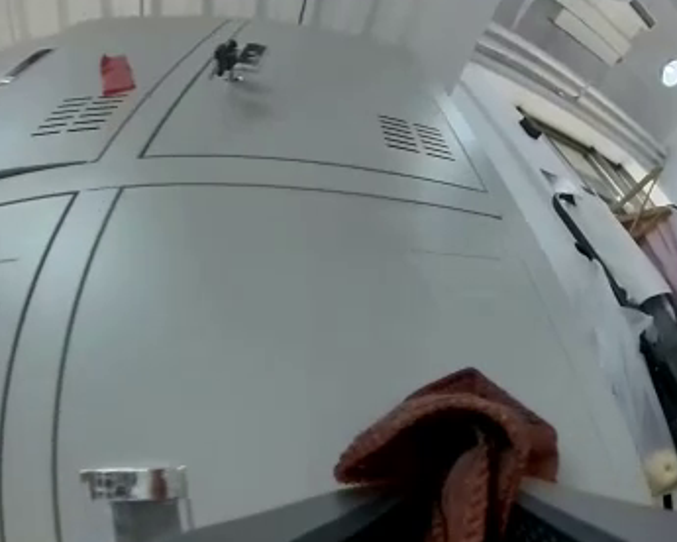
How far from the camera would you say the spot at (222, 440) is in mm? 101 millimeters.
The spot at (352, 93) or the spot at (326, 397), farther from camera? The spot at (352, 93).
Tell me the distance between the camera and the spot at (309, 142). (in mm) 228 millimeters.
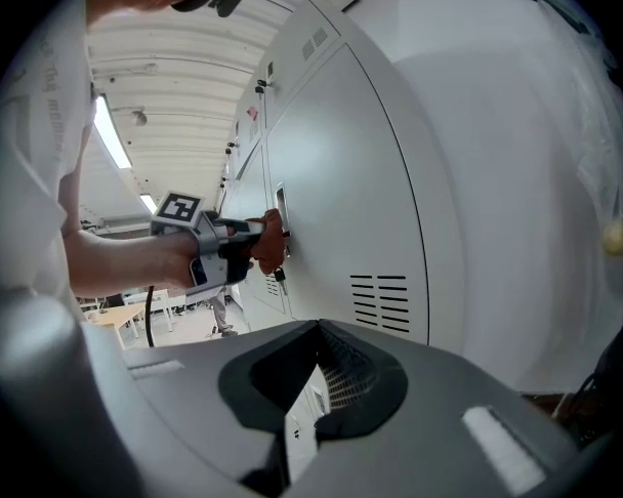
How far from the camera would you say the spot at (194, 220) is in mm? 183 millimeters.
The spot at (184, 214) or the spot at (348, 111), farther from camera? The spot at (184, 214).
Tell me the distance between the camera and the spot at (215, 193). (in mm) 3632 millimeters.
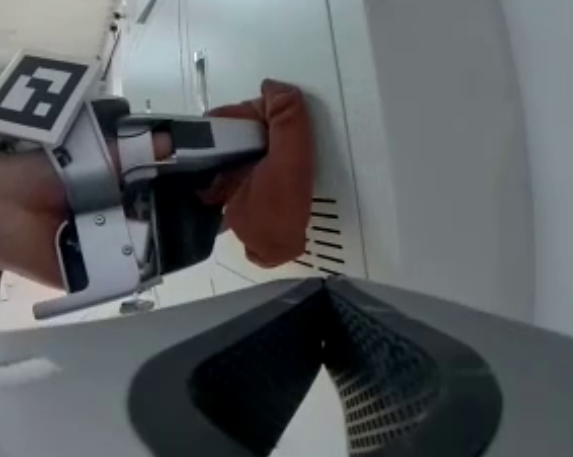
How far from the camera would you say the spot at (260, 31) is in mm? 230 millimeters.
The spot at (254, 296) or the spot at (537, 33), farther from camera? The spot at (537, 33).
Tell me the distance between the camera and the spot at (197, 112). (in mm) 374 millimeters.
